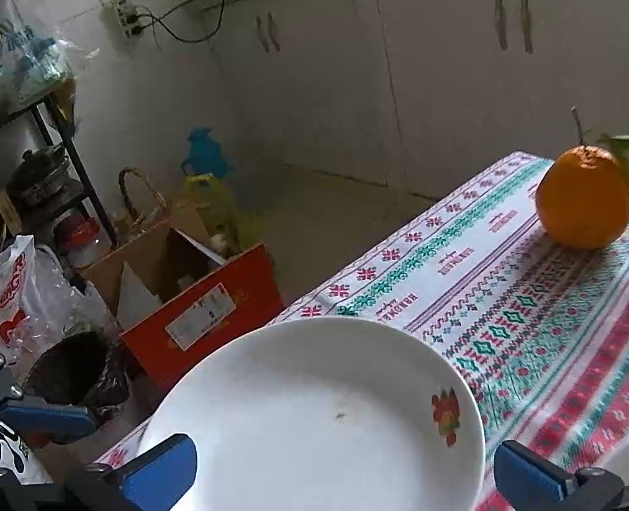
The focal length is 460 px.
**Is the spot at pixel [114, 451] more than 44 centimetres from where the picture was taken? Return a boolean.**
false

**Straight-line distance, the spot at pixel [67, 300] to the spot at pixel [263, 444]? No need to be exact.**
approx. 98 centimetres

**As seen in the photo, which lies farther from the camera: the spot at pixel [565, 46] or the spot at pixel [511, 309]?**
the spot at pixel [565, 46]

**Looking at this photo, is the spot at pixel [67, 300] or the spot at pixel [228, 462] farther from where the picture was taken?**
the spot at pixel [67, 300]

